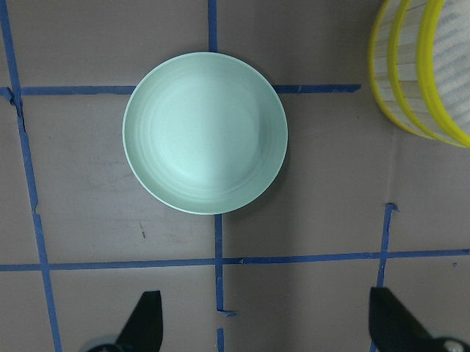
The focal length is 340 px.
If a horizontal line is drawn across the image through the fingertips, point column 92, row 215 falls above it.
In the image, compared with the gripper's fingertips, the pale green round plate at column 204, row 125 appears higher.
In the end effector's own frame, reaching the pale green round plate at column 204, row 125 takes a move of 6 cm left, 9 cm up and 28 cm forward.
